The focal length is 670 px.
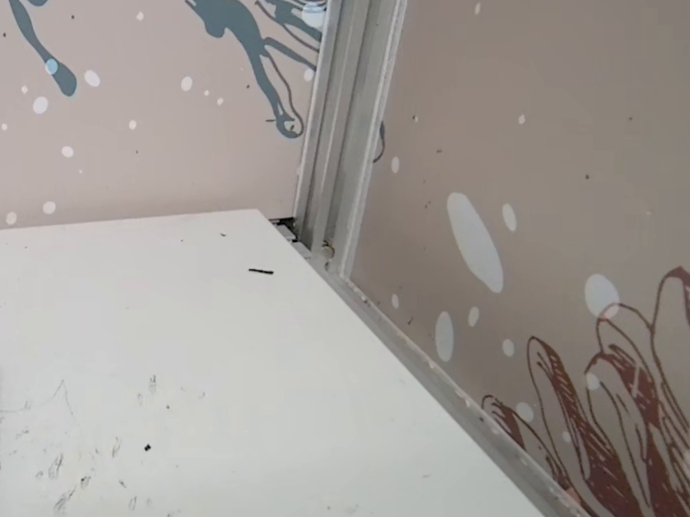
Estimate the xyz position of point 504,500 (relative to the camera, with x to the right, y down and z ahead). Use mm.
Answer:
(63, 97, 312)

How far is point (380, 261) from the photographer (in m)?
0.526

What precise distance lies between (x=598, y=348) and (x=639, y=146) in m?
0.087

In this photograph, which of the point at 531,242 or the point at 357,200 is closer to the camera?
the point at 531,242

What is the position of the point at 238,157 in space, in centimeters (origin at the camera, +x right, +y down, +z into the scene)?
(-8.2, -7.2, 52.4)

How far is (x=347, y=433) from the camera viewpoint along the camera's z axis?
32.7cm

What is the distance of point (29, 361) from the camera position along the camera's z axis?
1.039 ft

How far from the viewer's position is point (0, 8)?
402 mm

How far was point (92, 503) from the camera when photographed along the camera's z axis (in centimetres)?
25.0

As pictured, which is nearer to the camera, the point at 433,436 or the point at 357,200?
the point at 433,436

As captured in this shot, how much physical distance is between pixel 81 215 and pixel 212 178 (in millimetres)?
104

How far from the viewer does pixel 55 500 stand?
0.246m

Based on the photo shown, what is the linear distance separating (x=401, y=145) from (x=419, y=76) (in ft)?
0.140

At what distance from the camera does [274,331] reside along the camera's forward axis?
38.9 cm

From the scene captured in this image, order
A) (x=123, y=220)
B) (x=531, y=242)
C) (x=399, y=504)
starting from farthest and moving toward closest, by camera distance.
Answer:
(x=123, y=220) → (x=531, y=242) → (x=399, y=504)

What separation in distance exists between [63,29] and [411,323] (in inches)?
11.70

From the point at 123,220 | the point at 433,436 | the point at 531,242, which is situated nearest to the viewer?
the point at 433,436

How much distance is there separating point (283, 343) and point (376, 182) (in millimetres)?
180

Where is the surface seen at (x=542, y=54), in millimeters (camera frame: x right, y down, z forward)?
(85, -89, 391)

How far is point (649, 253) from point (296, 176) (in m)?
0.270

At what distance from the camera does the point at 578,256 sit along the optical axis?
37.8 centimetres

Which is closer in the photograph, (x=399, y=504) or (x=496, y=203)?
(x=399, y=504)

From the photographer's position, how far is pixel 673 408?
340 millimetres
